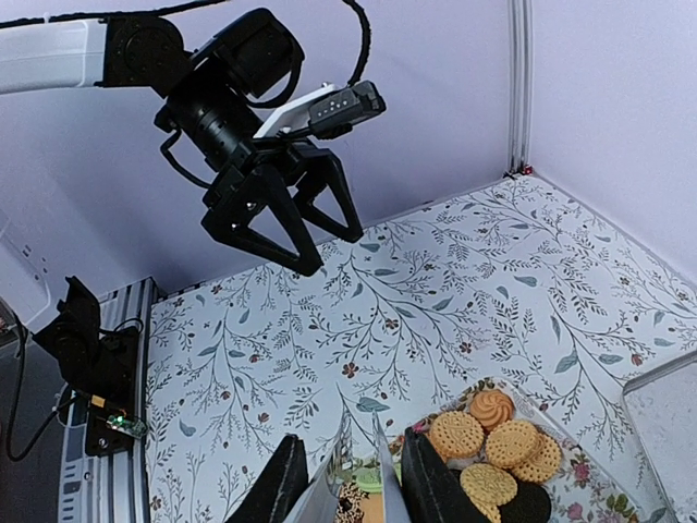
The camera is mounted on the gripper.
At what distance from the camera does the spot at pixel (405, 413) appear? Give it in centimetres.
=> 33.3 cm
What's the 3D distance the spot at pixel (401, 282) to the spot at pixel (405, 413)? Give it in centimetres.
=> 18.4 cm
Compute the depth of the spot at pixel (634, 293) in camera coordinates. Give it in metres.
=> 0.378 m
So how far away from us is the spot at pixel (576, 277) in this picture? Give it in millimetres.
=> 421 mm
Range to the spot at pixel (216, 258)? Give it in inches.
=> 23.7 in
